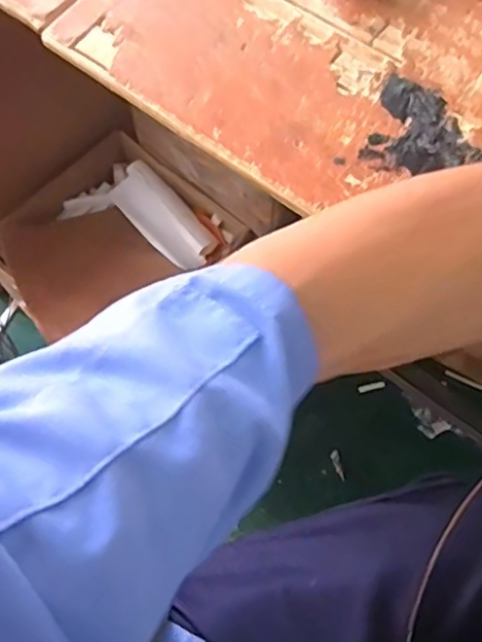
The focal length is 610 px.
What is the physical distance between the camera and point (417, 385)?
120.0 cm

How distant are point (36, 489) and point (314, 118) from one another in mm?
425

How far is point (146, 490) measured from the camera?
175mm

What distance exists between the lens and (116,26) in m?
0.546

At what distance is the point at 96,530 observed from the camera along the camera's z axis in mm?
165

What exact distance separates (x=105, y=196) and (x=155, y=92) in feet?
1.696

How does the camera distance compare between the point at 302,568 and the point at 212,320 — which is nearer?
the point at 212,320

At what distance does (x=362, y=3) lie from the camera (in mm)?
549

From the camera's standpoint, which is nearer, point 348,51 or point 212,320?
point 212,320

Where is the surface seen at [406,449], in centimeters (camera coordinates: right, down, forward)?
(31.5, 24.5, 116.9)

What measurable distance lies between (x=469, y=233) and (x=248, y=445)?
12.2 centimetres

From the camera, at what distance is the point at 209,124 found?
1.677 ft

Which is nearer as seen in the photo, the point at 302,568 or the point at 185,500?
the point at 185,500

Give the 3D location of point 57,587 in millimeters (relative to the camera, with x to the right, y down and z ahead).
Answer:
(-47, 69, 157)

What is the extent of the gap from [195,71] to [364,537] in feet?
1.411

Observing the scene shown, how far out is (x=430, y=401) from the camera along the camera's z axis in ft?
3.907

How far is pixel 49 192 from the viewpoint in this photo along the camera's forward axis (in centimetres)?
98.5

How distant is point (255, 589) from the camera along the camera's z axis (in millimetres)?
503

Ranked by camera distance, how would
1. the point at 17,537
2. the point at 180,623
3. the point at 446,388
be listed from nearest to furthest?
the point at 17,537
the point at 180,623
the point at 446,388

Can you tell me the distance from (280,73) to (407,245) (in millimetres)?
340

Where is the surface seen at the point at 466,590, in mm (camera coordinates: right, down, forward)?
(184, 220, 503)

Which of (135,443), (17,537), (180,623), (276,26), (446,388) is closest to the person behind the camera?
(17,537)

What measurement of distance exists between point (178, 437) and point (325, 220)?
0.115m
